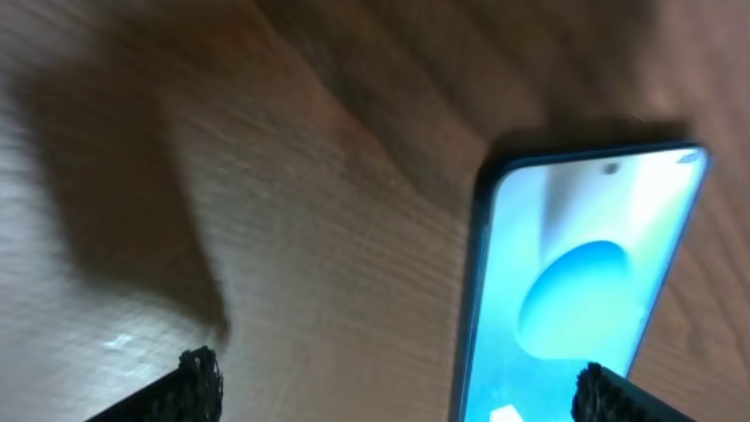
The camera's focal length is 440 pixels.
- fingertips to the phone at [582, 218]: 7.1cm
